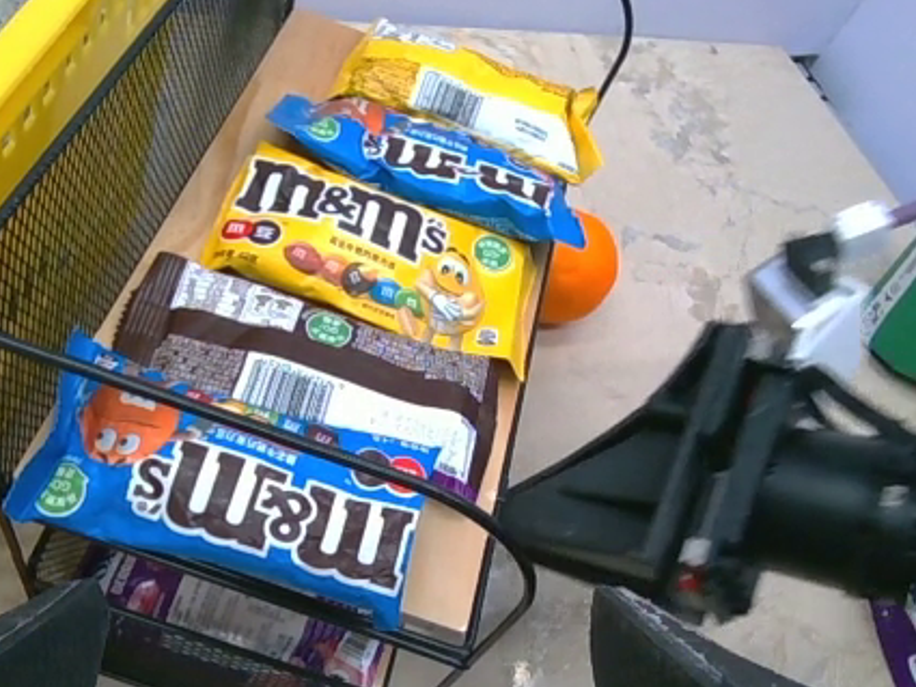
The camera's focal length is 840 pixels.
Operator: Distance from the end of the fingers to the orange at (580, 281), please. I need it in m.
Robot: About 0.421 m.
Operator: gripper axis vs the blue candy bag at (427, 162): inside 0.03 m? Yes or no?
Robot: No.
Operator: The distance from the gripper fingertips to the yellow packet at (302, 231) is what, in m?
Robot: About 0.197 m from the yellow packet at (302, 231).
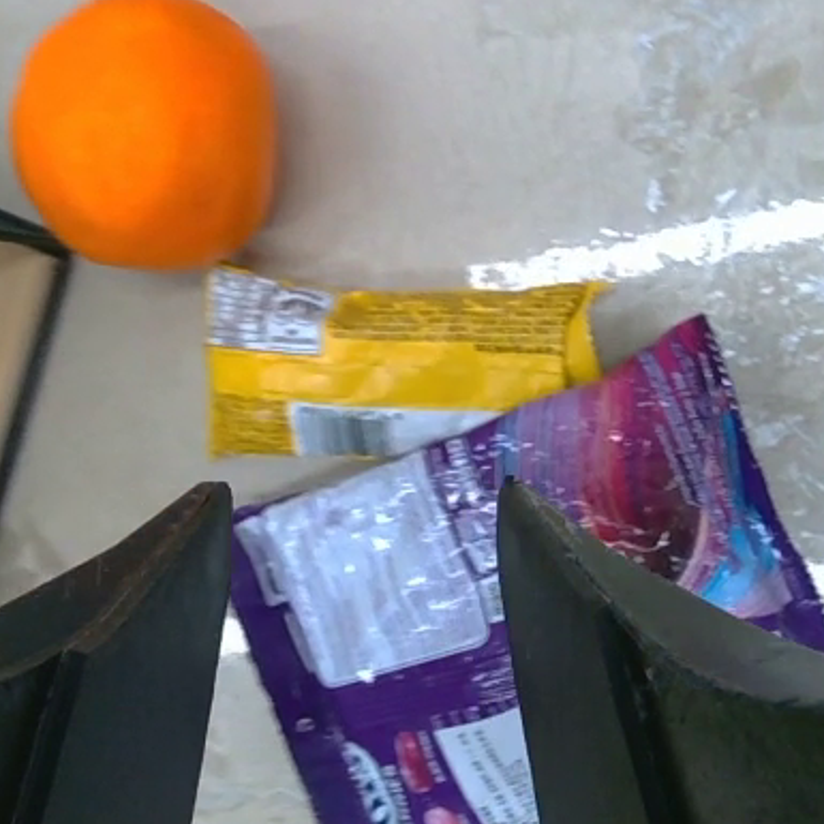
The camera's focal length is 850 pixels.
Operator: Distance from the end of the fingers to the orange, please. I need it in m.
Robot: About 0.118 m.
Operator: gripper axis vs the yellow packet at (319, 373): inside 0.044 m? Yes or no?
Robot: No.
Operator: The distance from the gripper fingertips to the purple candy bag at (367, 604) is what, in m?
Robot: About 0.105 m from the purple candy bag.
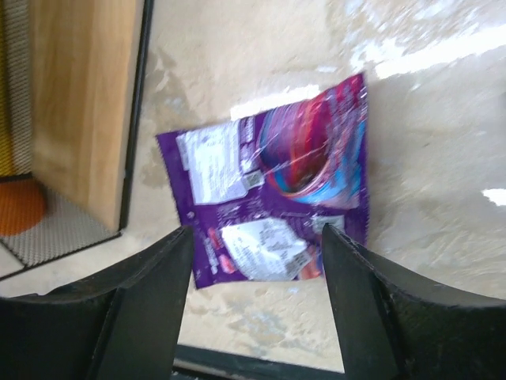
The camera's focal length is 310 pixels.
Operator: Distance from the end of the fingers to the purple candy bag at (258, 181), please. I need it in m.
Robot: About 0.060 m.
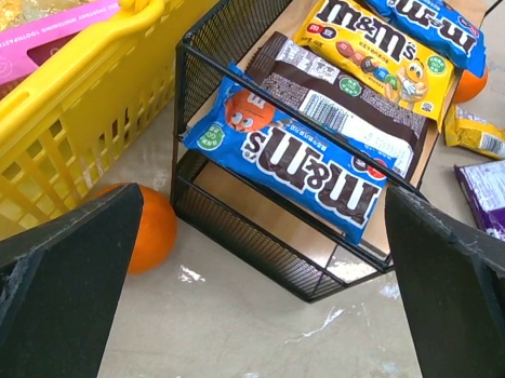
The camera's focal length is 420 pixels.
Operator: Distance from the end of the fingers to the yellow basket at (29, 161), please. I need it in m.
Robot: About 0.142 m.
